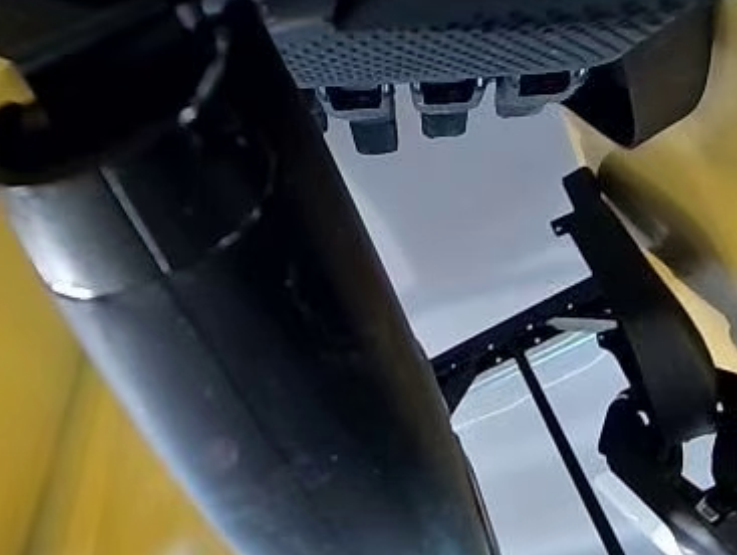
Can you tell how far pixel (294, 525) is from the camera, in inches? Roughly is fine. Around 3in.
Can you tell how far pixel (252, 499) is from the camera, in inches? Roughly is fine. Around 3in.
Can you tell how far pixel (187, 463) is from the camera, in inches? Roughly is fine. Around 3in.
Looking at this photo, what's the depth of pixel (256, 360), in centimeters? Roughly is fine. 6cm.
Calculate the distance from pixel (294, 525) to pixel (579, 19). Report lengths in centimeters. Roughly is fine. About 6cm apart.
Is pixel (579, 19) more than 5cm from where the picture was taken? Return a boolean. true
